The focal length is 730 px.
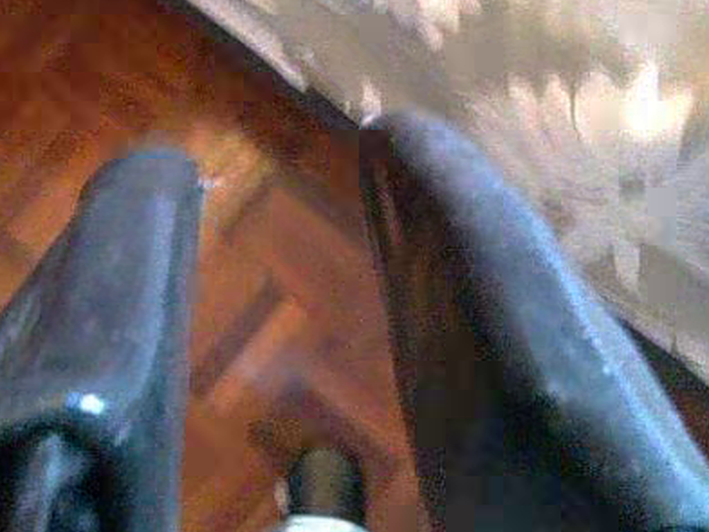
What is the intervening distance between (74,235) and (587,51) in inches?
10.71

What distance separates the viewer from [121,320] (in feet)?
0.194

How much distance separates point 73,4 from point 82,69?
7.8 cm

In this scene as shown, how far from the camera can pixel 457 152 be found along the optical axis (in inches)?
3.16

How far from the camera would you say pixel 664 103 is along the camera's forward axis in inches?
11.71

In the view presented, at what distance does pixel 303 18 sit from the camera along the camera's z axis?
413mm

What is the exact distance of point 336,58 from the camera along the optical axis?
1.426 feet

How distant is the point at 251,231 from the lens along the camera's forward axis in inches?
26.62

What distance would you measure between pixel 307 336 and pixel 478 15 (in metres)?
0.415

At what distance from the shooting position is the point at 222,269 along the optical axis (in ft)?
2.212

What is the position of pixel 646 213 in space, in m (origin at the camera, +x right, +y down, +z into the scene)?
(0.144, -0.027, 0.375)

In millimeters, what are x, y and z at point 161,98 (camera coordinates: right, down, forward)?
(-195, -168, 693)

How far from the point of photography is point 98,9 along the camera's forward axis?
28.26 inches

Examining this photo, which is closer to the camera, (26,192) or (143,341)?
(143,341)

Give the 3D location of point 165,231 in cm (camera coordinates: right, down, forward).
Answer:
(-1.9, -0.3, 6.8)

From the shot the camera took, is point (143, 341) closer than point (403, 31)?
Yes

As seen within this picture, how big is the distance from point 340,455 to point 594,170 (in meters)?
0.389

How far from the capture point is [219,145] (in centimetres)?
68.1

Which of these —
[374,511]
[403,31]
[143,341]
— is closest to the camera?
[143,341]

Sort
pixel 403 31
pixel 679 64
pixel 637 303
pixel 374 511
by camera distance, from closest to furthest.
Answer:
pixel 679 64 → pixel 403 31 → pixel 637 303 → pixel 374 511

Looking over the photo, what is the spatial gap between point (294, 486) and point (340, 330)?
143 mm

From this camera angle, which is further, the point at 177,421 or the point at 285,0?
the point at 285,0

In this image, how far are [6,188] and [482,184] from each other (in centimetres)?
73.3
